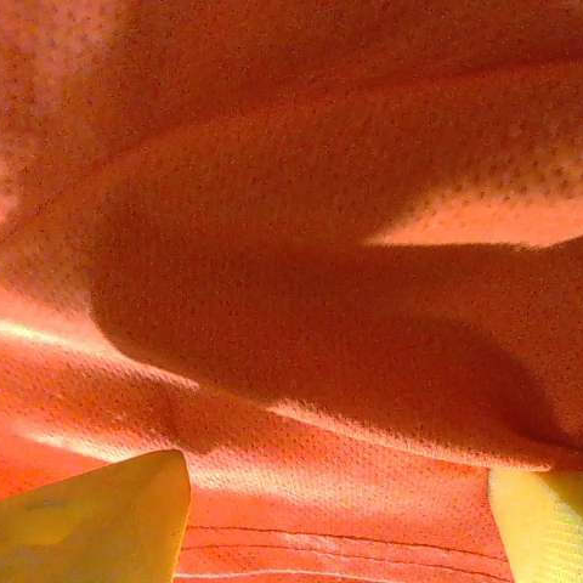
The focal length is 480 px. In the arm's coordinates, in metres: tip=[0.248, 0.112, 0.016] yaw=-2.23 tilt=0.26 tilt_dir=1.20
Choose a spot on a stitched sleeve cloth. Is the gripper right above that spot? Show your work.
Stitched sleeve cloth: at (363, 254)
Spot straight below the gripper: (344, 471)
Offset right in the picture ≈ 0.003 m
Offset up in the picture ≈ 0.045 m
Picture right, in the arm's axes = (cos(yaw), sin(yaw)) = (cos(-2.23), sin(-2.23)) = (-0.612, -0.790)
Picture up, in the arm's axes = (-sin(yaw), cos(yaw)) = (0.790, -0.612)
Move = offset right × picture right + offset up × picture up = 0.003 × (-0.612, -0.790) + 0.045 × (0.790, -0.612) = (0.034, -0.030) m
New position = tip + move = (0.248, 0.112) + (0.034, -0.030) = (0.282, 0.082) m
Length of the move = √(0.034² + (-0.030)²) = 0.045 m
Lined up (within 0.02 m)? 0.045 ≥ 0.02, so no
